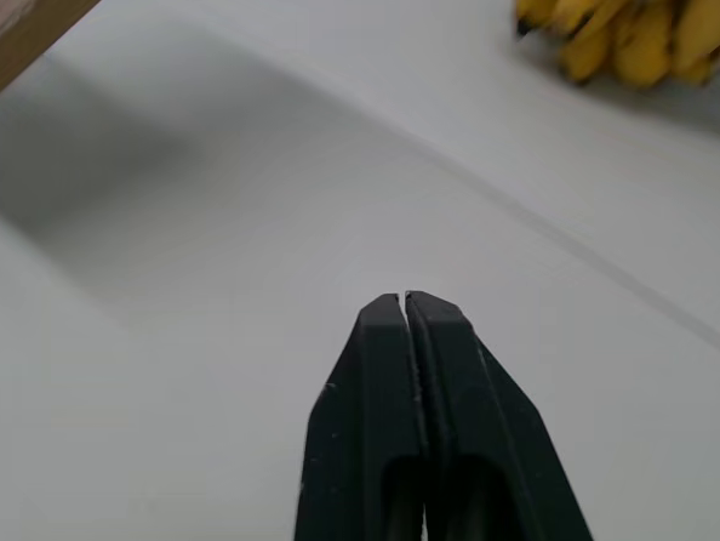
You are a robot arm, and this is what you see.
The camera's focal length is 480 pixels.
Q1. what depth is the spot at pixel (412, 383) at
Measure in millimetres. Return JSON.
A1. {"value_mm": 68}

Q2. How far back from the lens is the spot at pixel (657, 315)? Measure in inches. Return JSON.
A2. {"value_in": 8.3}

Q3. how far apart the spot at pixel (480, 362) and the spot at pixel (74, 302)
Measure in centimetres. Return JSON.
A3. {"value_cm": 16.5}

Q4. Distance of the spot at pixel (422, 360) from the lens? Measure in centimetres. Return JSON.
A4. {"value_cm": 7.2}

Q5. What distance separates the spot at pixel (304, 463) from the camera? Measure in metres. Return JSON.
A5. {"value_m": 0.059}

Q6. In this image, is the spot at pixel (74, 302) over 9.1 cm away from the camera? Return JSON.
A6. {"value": true}

